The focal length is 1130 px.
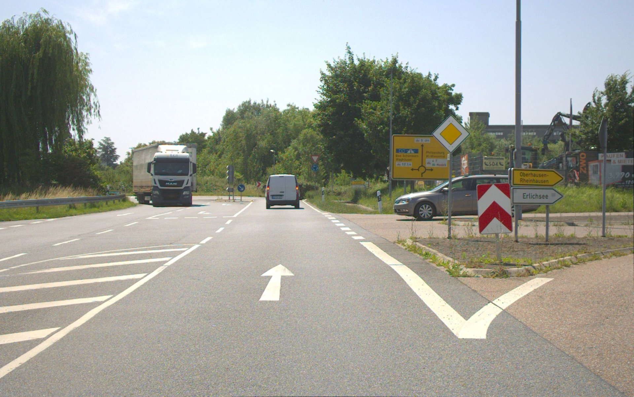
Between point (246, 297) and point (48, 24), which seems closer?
point (246, 297)

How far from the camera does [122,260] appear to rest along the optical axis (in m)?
20.6

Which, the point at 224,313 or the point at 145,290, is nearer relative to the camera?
the point at 224,313

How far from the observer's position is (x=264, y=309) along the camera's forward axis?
42.9ft

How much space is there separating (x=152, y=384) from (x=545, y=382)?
2.97 metres

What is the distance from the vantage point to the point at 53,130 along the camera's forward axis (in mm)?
77650

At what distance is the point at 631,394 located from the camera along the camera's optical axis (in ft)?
26.4

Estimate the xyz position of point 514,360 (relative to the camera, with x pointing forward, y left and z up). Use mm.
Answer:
(9557, -1689, -1388)

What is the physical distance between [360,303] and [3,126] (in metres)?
67.7

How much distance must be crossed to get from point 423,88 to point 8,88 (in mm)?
27695

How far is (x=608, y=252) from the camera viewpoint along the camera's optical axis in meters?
20.5

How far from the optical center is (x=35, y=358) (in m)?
9.86

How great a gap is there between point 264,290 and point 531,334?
5055 millimetres

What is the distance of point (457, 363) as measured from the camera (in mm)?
9382

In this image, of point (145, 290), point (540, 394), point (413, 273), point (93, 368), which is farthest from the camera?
point (413, 273)

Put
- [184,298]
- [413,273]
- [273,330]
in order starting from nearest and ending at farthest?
[273,330] < [184,298] < [413,273]

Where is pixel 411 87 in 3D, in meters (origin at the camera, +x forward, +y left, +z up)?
(70.56, -6.01, 6.59)

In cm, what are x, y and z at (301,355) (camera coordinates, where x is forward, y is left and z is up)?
(992, 12, -140)

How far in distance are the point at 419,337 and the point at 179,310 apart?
344 centimetres

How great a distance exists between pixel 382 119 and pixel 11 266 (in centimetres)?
5135

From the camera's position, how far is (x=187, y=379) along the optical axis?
28.7ft

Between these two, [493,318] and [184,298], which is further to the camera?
[184,298]

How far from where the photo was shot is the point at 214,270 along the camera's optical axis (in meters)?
18.3
